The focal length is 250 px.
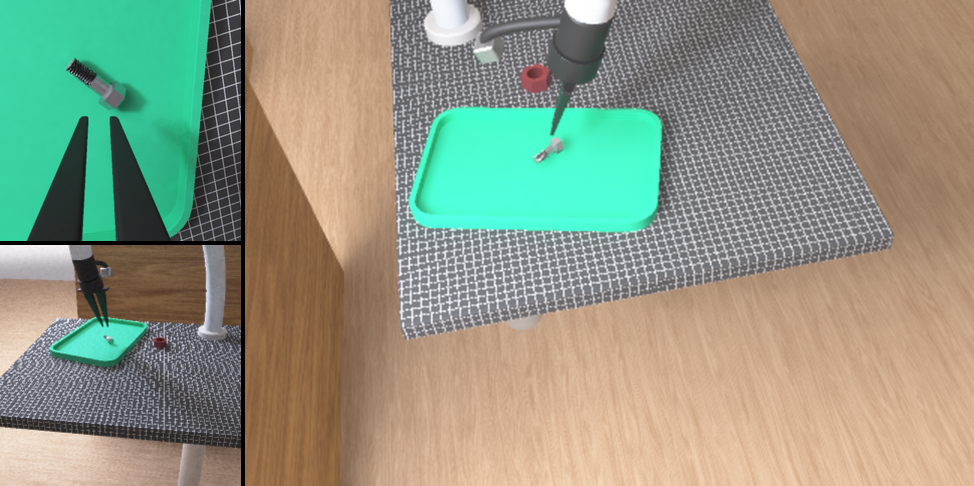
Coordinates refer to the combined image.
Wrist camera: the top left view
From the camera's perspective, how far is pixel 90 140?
0.205 meters

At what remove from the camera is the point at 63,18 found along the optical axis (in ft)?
0.545

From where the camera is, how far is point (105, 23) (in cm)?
17.3

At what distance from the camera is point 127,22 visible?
17.6 cm

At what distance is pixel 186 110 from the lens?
207mm

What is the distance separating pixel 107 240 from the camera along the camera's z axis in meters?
0.232

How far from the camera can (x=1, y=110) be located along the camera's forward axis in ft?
0.592

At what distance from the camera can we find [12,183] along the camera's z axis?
204 millimetres
